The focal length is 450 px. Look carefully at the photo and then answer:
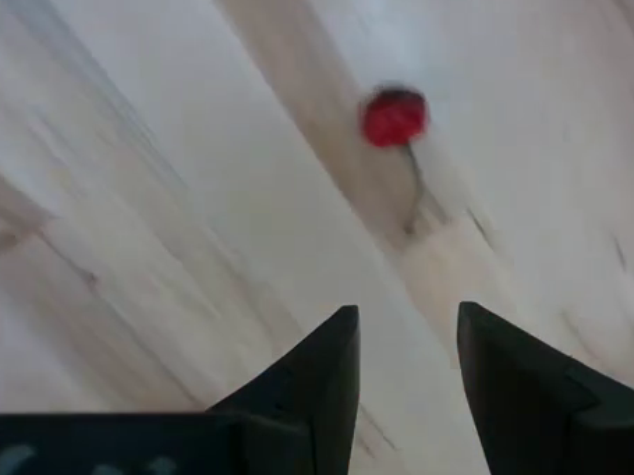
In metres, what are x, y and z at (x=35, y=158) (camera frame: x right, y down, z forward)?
(-0.096, -0.027, 0.166)

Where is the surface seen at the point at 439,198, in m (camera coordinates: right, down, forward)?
(0.048, -0.015, 0.172)

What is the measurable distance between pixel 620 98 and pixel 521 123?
4.1cm

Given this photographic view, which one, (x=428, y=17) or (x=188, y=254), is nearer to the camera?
(x=428, y=17)

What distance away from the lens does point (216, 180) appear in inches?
6.66

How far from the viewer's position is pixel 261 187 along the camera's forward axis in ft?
0.56

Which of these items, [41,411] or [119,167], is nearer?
[119,167]

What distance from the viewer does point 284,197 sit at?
0.17 m

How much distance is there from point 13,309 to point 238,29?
0.13m

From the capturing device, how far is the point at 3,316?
7.14 inches

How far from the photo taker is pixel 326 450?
2.61 inches

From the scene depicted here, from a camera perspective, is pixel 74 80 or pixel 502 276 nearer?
pixel 74 80

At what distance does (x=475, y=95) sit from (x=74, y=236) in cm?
15.6

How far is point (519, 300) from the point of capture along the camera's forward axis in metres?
0.18

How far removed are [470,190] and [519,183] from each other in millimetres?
20

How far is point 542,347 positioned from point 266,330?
0.414ft

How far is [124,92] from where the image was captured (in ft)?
0.53

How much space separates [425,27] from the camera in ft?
0.51

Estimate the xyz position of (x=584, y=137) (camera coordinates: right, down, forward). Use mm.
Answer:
(105, -39, 167)

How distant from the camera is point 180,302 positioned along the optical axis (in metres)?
0.18

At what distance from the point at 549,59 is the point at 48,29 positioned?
172 millimetres
